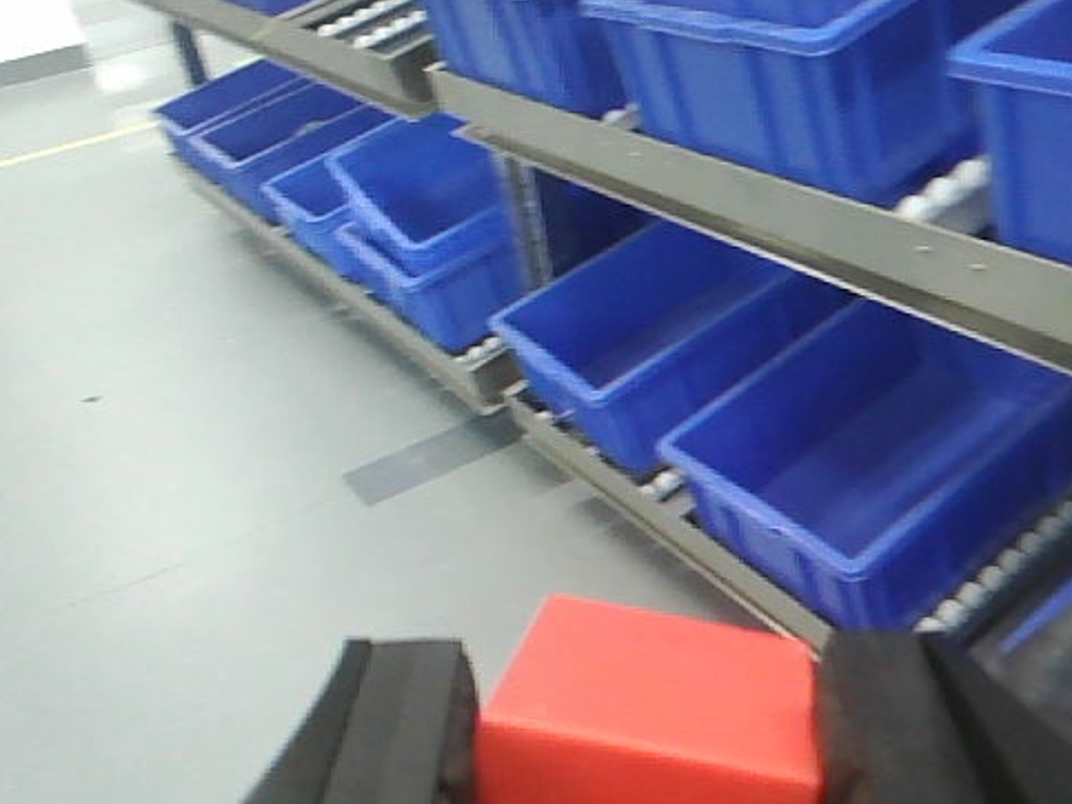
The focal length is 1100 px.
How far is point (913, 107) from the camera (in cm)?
95.0
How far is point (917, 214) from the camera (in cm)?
92.8
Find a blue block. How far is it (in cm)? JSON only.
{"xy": [651, 327], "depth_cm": 180.4}
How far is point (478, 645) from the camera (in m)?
1.591
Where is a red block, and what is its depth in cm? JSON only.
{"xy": [651, 771], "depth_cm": 10.6}
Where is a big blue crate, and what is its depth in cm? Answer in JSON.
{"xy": [893, 449], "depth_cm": 143.2}
